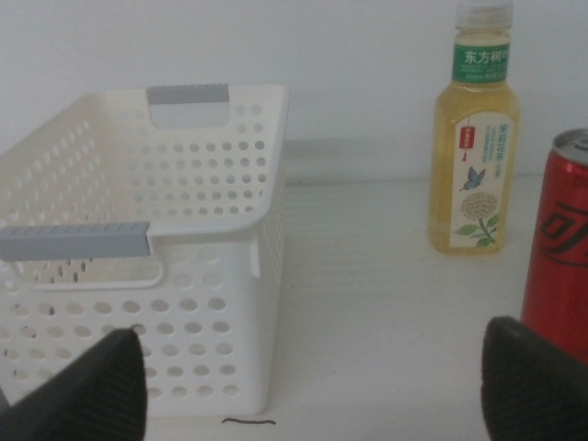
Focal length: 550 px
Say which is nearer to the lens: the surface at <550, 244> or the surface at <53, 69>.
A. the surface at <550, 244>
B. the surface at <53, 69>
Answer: A.
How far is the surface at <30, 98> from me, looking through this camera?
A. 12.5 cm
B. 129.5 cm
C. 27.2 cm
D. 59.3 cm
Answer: D.
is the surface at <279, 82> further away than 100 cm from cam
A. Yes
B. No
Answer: B.
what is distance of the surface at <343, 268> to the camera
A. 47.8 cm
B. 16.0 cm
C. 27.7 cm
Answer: A.
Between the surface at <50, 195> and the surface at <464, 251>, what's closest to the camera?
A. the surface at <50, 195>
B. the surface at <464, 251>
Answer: A.
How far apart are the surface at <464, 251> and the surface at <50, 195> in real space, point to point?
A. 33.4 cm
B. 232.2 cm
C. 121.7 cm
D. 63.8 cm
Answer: A.
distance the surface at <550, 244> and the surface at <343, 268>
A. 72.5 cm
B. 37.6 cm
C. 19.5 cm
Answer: C.
